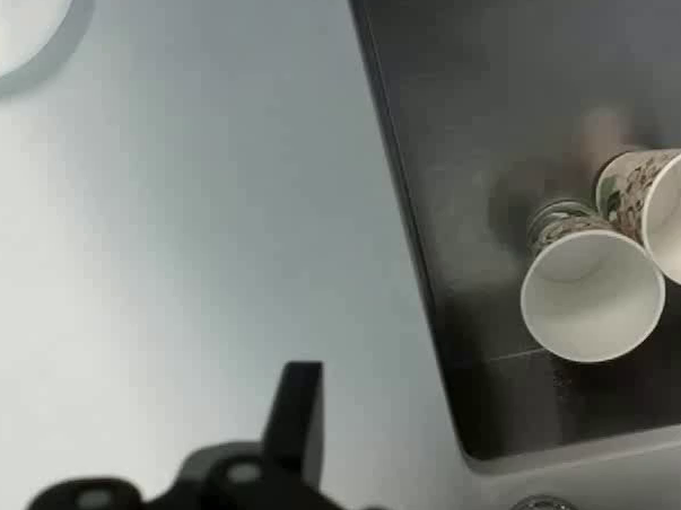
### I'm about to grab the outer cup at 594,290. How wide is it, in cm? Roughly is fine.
The outer cup at 594,290 has a width of 9 cm.

